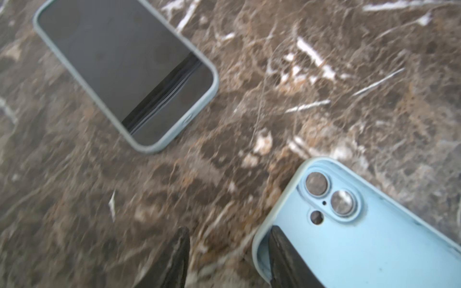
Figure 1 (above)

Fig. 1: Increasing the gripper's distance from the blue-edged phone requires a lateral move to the right.
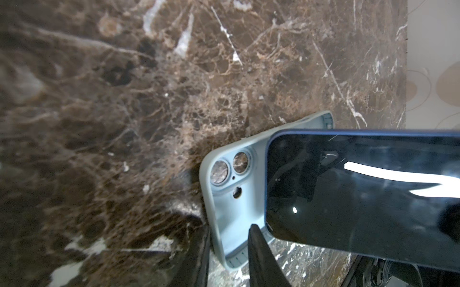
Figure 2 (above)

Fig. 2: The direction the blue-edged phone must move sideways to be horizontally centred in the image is left.
